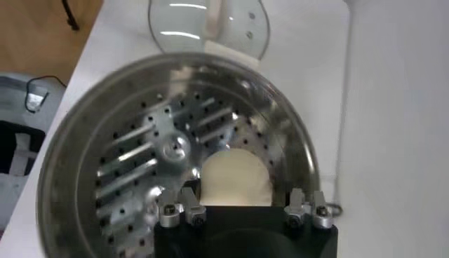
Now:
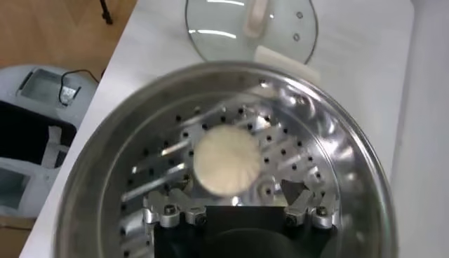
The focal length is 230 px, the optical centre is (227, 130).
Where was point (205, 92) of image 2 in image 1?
[165, 81]
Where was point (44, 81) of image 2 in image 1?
[8, 89]
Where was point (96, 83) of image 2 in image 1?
[64, 87]
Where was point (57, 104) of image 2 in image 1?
[24, 112]
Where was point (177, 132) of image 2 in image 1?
[143, 116]
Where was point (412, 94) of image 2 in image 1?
[351, 81]
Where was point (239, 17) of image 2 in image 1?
[199, 19]
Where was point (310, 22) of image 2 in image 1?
[262, 22]
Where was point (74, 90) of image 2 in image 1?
[41, 97]
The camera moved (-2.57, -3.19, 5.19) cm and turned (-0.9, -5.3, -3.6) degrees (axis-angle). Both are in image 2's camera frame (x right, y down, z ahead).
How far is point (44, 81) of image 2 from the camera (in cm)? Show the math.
In image 1: (8, 89)
Lens distortion: small
With the camera's turn undone = (8, 89) rotated by (0.9, 5.3, 3.6) degrees = (48, 77)
Parallax in x = 48 - 44 = 4 px, too small to triangulate
Estimated depth: about 95.2 cm
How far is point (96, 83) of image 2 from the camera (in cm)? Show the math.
In image 1: (64, 87)
Lens distortion: small
With the camera's turn undone = (64, 87) rotated by (0.9, 5.3, 3.6) degrees = (96, 77)
Parallax in y = 77 - 83 = -6 px, too small to triangulate
Estimated depth: about 96.5 cm
